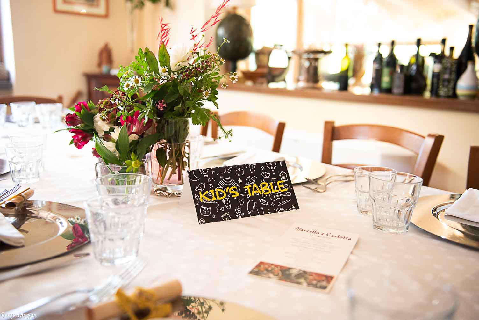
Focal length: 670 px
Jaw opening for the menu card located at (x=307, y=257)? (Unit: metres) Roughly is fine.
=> 0.1 metres
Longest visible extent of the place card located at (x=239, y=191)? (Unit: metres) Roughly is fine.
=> 0.2 metres
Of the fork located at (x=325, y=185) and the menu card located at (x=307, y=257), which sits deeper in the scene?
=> the fork
